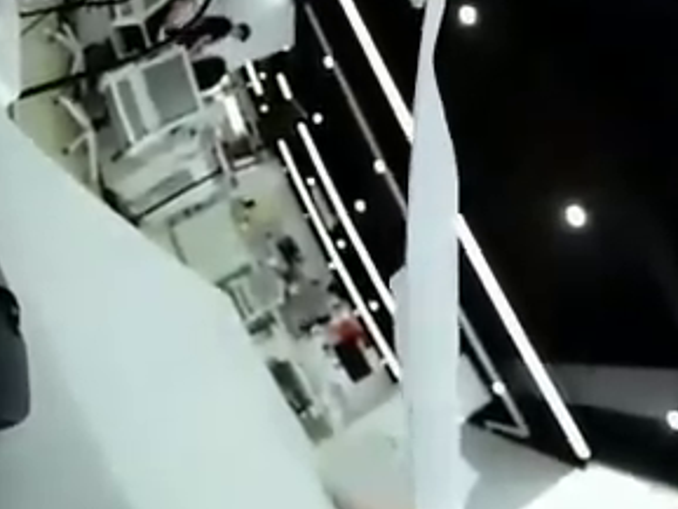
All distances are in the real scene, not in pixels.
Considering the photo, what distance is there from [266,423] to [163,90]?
8.406 feet

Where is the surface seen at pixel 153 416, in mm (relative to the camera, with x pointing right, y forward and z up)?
(-113, 262, -86)

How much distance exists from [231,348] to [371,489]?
1.146 ft

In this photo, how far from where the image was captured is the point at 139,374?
0.905 ft

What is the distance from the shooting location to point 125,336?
0.284 m

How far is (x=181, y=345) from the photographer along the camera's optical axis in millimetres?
426

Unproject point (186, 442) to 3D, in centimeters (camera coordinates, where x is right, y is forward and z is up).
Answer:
(-10.5, 29.1, -11.2)

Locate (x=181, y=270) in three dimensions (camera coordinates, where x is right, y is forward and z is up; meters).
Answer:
(-0.208, 0.622, -0.017)

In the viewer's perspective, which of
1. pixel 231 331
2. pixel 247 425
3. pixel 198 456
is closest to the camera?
pixel 198 456

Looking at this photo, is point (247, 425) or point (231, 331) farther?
point (231, 331)

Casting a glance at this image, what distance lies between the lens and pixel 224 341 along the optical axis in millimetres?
688

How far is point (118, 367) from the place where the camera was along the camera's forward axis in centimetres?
24.8

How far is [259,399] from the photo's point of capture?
71.6 cm

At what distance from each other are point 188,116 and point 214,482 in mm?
2793

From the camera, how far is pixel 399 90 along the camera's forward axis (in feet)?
14.440

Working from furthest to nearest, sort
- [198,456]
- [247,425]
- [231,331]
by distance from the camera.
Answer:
[231,331] > [247,425] > [198,456]

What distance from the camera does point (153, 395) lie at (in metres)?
0.281

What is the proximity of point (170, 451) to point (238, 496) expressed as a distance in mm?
97

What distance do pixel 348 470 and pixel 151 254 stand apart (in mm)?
561

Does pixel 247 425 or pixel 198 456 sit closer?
pixel 198 456

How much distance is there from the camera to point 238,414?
1.660 feet

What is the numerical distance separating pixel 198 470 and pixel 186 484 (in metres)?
0.035
